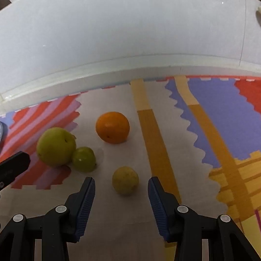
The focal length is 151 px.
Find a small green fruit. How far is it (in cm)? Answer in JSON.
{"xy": [84, 159], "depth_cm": 16.3}
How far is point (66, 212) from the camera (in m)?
0.073
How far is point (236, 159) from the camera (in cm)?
15.4
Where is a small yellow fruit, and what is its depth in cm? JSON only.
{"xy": [125, 180], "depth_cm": 13.9}
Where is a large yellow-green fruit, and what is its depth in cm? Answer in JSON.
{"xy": [56, 146], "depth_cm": 15.8}
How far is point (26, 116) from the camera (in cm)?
27.6
